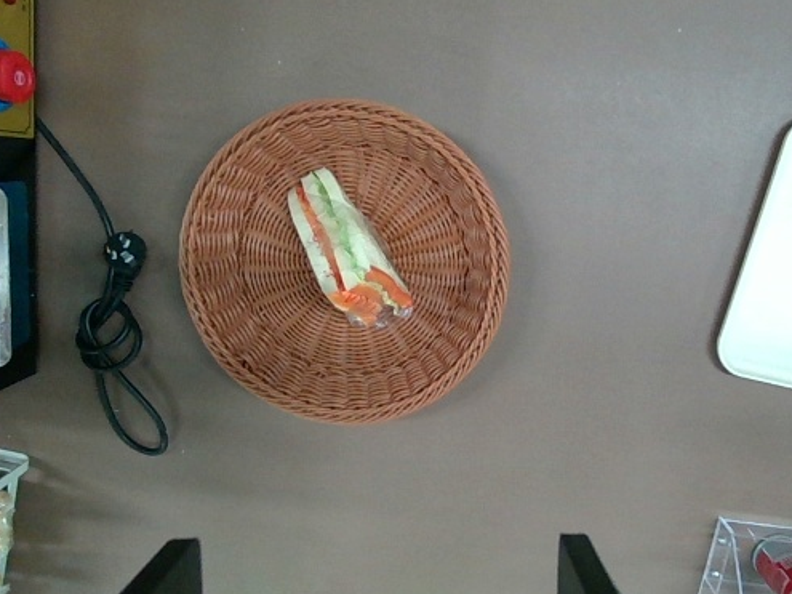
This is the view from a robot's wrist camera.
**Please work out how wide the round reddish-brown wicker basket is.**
About 299 mm across.

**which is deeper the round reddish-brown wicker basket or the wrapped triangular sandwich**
That's the round reddish-brown wicker basket.

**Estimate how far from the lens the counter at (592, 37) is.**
I'd say 577 mm.

